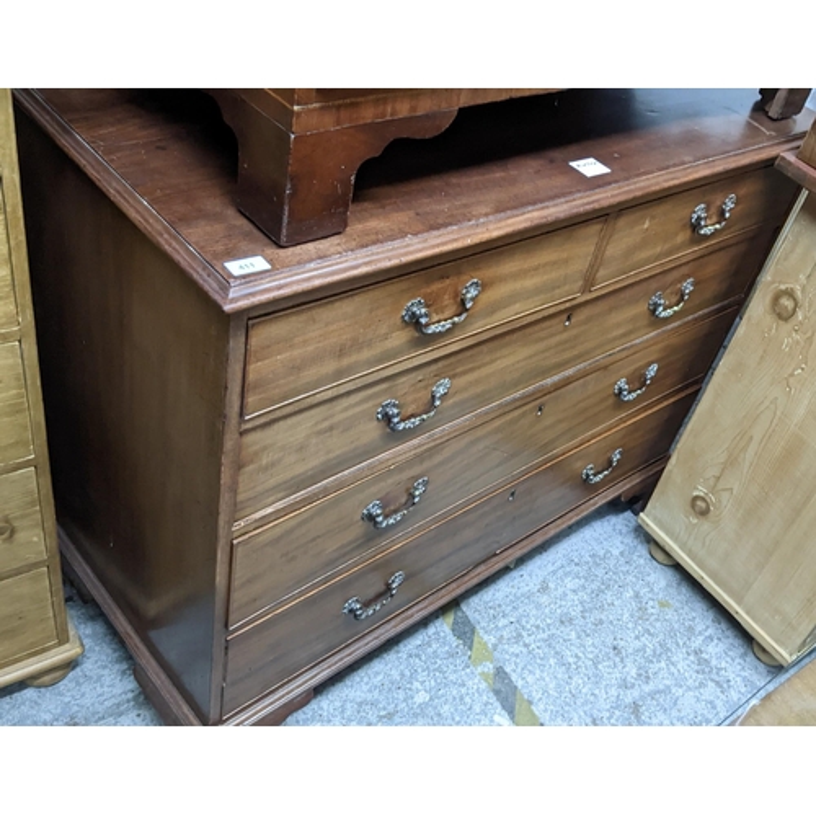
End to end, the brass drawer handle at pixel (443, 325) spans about 0.1 m.
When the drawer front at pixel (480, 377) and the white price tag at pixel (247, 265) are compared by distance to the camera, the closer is the white price tag.
